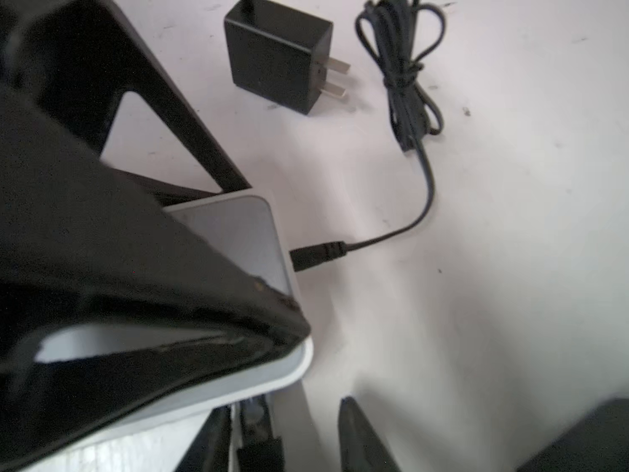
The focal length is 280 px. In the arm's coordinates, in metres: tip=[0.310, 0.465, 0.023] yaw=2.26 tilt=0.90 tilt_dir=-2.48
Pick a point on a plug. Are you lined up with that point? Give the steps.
Plug: pixel (261, 442)
Where the gripper would land if it went straight down: (282, 408)
Offset right in the picture ≈ -0.008 m
Offset up in the picture ≈ -0.009 m
Picture right, in the arm's axes = (cos(yaw), sin(yaw)) = (cos(2.26), sin(2.26)) = (-0.636, 0.772)
Picture up, in the arm's axes = (-sin(yaw), cos(yaw)) = (-0.772, -0.636)
Move = offset right * picture right + offset up * picture up = -0.008 * (-0.636, 0.772) + (-0.009) * (-0.772, -0.636) = (0.012, 0.000) m
New position = tip + move = (0.310, 0.465) + (0.012, 0.000) = (0.322, 0.465) m
Length of the move = sqrt(0.012^2 + 0.000^2) = 0.012 m
Lined up (within 0.02 m)? 0.012 < 0.02, so yes
